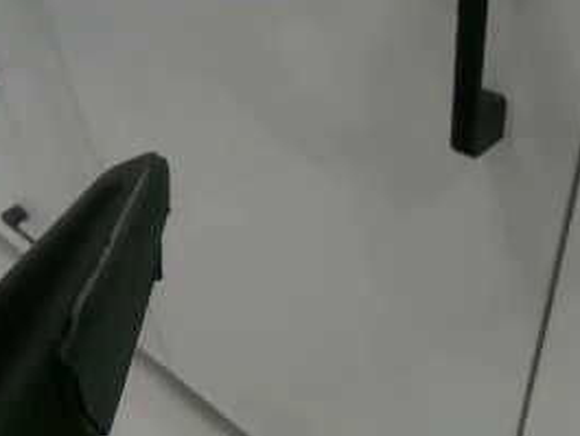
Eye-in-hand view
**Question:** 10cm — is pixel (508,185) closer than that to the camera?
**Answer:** No

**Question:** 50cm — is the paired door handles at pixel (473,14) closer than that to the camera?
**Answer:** Yes

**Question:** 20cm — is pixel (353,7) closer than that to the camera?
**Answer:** No

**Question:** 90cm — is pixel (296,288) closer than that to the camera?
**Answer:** Yes

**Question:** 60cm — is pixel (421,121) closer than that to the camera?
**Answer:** Yes

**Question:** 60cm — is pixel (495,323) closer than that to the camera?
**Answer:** Yes

